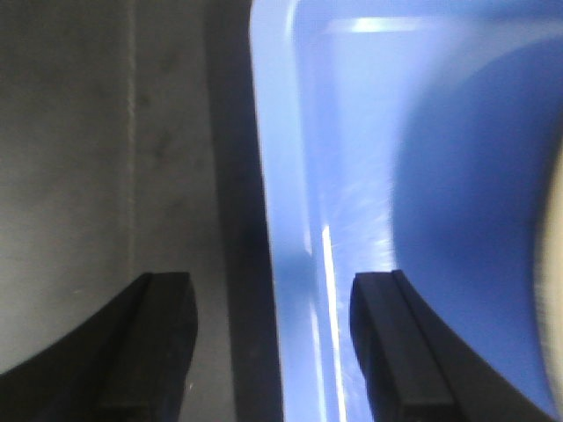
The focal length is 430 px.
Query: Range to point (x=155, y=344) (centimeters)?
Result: approximately 8.2 centimeters
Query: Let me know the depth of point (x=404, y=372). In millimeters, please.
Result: approximately 73 millimeters
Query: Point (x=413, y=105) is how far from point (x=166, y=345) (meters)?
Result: approximately 0.146 meters
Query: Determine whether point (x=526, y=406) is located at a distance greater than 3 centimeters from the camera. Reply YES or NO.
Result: YES
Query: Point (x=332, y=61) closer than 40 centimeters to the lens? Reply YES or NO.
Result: YES
